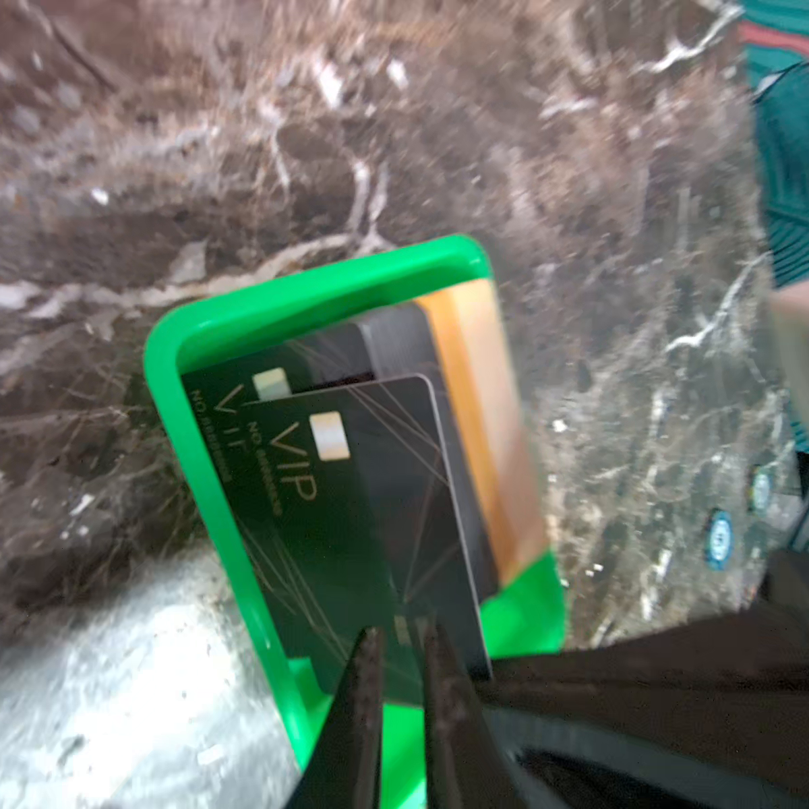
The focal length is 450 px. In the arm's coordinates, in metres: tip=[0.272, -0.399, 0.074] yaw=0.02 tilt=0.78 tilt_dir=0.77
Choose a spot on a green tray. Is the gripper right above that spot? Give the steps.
Green tray: pixel (356, 290)
Spot straight below the gripper: (320, 597)
Error right in the picture: about 0.002 m
Error up in the picture: about 0.075 m
Picture right, in the arm's axes = (cos(yaw), sin(yaw)) = (cos(0.02), sin(0.02)) = (1.000, 0.020)
Picture up, in the arm's axes = (-sin(yaw), cos(yaw)) = (-0.020, 1.000)
Move = error right * picture right + error up * picture up = 0.002 * (1.000, 0.020) + 0.075 * (-0.020, 1.000) = (0.001, 0.075) m
New position = tip + move = (0.272, -0.399) + (0.001, 0.075) = (0.273, -0.324) m
Distance to move = sqrt(0.001^2 + 0.075^2) = 0.075 m
Lined up (within 0.02 m)? 0.075 >= 0.02, so no
